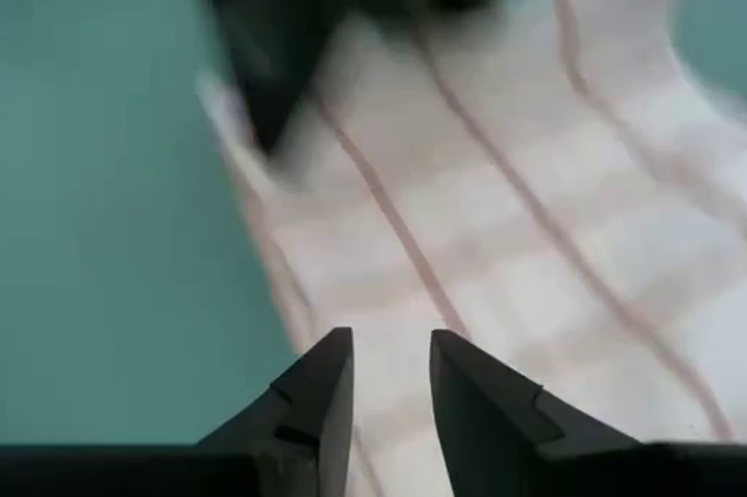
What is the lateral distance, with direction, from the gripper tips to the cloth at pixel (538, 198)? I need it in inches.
Right: 3.8 in

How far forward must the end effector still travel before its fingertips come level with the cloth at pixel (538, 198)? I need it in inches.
6.4 in

